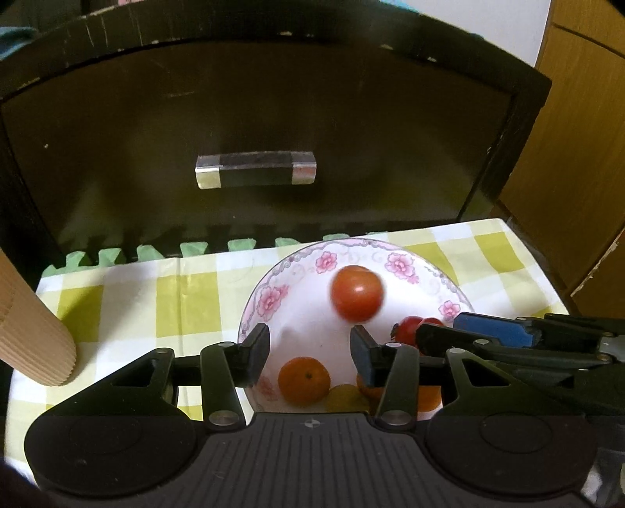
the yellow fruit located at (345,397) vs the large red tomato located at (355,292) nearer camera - the yellow fruit
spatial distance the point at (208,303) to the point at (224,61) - 0.18 m
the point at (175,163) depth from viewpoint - 0.20 m
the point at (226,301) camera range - 0.23 m
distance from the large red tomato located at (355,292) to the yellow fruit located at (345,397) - 0.08 m
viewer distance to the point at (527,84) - 0.17 m
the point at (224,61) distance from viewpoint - 0.15 m
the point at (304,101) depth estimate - 0.18 m
